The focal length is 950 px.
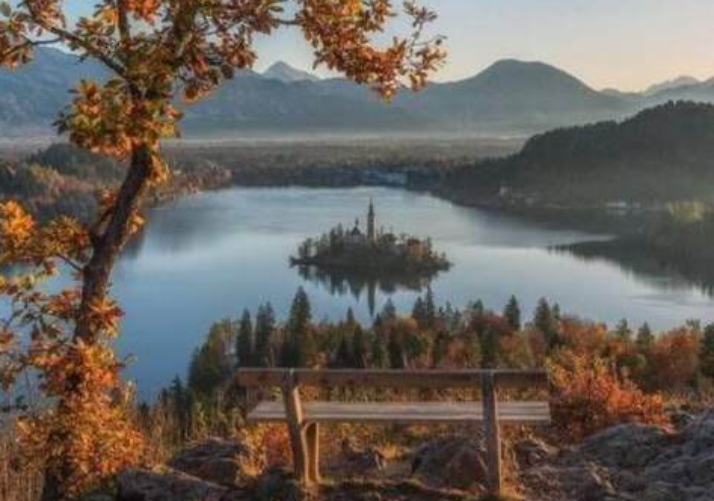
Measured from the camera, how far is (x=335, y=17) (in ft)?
18.4

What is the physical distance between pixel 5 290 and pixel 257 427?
3858 mm

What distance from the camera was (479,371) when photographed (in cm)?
625

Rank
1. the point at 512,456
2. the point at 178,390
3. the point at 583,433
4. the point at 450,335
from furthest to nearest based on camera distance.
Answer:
1. the point at 450,335
2. the point at 178,390
3. the point at 583,433
4. the point at 512,456

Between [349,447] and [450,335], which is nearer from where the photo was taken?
[349,447]

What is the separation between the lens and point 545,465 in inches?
282

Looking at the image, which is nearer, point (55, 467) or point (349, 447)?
point (55, 467)

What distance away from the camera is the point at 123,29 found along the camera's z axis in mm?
5562

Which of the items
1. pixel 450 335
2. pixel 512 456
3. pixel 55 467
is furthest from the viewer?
pixel 450 335

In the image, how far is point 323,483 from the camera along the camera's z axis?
6545 mm

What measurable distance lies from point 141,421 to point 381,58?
6.61 metres

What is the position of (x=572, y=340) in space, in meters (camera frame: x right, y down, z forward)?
(12.26, 5.10, 54.05)

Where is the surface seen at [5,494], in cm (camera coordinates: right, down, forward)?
(-325, 225, 883)

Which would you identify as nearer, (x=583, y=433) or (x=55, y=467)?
(x=55, y=467)

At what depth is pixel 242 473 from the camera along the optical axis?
21.6 ft

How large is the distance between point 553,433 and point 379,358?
48.2 meters

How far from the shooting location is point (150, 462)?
24.7 feet

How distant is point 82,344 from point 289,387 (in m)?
1.46

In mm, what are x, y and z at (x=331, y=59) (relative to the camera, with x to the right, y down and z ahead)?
(-162, -1207, 6026)

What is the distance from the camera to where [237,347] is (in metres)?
66.8

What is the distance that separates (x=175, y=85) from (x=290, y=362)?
56745 mm

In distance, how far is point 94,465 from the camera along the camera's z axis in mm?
6058

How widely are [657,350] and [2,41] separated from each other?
50708 mm
